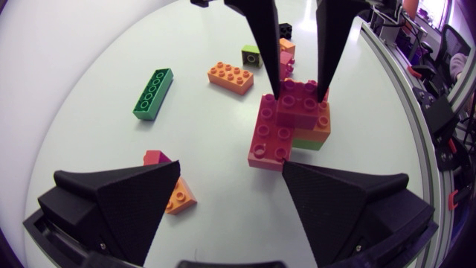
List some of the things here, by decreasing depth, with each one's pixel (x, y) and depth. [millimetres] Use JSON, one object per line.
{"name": "black toy brick", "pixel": [285, 29], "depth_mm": 293}
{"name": "green toy brick", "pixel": [251, 54], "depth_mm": 255}
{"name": "orange toy brick", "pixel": [285, 45], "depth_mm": 250}
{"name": "lime green toy brick", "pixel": [147, 106], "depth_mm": 226}
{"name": "orange toy brick", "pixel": [238, 80], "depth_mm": 224}
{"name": "orange toy brick", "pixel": [181, 198], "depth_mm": 144}
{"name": "green toy brick", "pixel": [301, 144], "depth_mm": 142}
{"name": "orange toy brick", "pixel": [321, 130], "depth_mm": 119}

